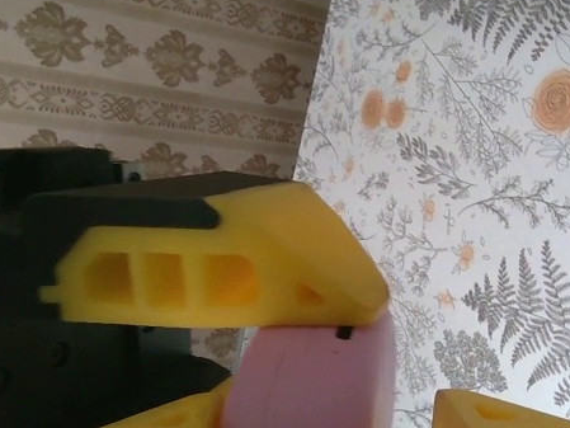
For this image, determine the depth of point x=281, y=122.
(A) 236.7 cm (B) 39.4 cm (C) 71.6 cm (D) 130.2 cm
C
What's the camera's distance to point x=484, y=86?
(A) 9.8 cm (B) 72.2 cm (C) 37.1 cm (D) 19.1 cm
C
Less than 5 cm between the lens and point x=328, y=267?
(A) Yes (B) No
B
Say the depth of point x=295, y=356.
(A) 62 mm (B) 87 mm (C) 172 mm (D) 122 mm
B
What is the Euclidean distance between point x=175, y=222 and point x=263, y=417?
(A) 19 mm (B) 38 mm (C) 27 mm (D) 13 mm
B
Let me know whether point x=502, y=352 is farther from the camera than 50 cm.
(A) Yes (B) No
B
